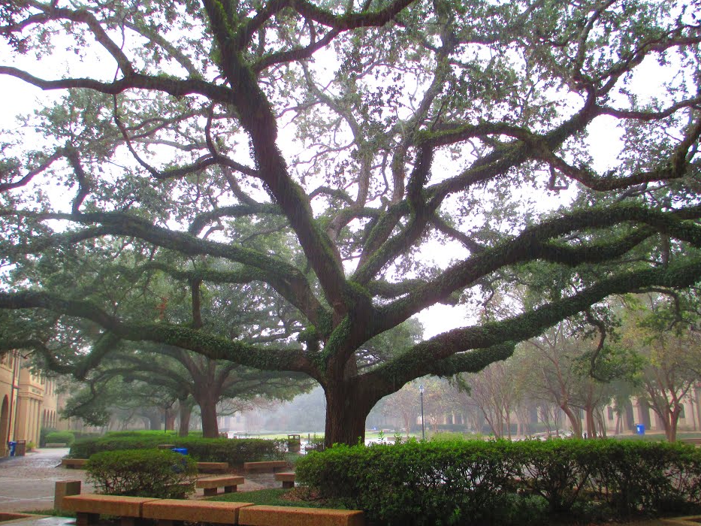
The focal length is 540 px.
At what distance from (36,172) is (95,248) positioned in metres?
2.70

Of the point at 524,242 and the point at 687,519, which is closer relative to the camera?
the point at 687,519

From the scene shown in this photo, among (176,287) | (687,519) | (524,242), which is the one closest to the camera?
(687,519)

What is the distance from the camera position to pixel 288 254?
21.6 m

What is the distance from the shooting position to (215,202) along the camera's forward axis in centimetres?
1557

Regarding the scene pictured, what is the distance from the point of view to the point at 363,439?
1043cm

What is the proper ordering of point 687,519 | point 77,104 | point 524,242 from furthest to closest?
point 77,104 > point 524,242 > point 687,519

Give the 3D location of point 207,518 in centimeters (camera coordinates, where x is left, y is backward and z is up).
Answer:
(189, -719, -337)

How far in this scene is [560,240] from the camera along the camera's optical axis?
13.6 meters

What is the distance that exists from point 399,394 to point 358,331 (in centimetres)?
5335

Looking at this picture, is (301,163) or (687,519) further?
(301,163)

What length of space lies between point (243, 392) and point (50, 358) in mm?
13802

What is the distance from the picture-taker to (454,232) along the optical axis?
14410 mm

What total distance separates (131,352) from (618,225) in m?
21.9

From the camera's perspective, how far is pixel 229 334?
1926cm

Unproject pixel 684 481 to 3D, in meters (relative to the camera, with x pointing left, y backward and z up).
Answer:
(-5.09, -8.34, -3.32)

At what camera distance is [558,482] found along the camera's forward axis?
774 centimetres

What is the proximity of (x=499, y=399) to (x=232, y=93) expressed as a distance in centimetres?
2985

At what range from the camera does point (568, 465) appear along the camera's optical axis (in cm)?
769

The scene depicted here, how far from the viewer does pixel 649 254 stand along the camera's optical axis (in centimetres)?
1454

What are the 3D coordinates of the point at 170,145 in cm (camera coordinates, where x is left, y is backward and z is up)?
(526, -1586, 344)

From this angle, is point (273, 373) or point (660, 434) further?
point (660, 434)

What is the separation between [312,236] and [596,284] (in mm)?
6161
